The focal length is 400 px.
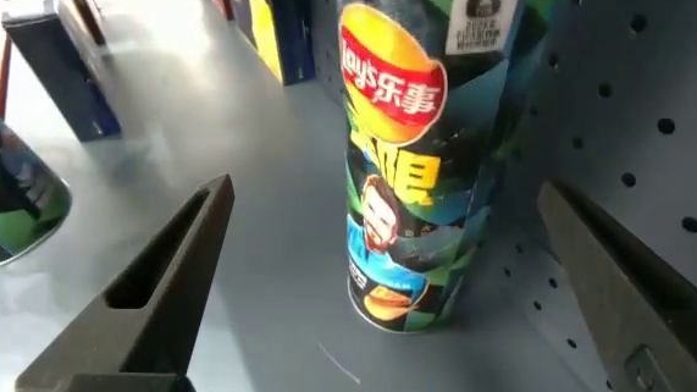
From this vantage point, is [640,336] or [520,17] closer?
[640,336]

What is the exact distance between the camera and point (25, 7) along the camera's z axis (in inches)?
12.01

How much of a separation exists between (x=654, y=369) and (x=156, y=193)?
335mm

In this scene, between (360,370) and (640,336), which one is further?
(360,370)

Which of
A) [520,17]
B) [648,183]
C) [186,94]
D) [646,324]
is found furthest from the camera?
[186,94]

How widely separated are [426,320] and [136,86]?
1.288 ft

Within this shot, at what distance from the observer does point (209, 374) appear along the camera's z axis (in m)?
0.23

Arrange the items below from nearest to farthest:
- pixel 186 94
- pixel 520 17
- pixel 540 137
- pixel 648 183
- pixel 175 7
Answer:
pixel 520 17, pixel 648 183, pixel 540 137, pixel 186 94, pixel 175 7

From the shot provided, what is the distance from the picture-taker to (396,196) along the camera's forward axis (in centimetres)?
15.4

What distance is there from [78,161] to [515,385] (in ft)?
1.25

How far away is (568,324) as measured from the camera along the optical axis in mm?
208

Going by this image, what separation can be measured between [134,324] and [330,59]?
1.122 feet

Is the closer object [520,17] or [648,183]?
[520,17]

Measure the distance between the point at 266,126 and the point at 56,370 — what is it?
0.34 metres

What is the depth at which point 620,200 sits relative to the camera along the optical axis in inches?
6.21

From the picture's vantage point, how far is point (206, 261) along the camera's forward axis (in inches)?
4.02

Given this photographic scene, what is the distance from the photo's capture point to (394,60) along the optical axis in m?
0.11

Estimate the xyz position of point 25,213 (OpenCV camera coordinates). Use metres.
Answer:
(-0.156, 0.008, 0.198)

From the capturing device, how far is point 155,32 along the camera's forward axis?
0.52 meters

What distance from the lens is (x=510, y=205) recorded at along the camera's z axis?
0.22m

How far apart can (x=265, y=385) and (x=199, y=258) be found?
0.518ft

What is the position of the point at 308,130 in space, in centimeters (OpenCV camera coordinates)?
(-3.8, -6.3, 38.8)

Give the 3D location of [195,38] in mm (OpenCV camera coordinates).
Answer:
(-192, -199, 514)
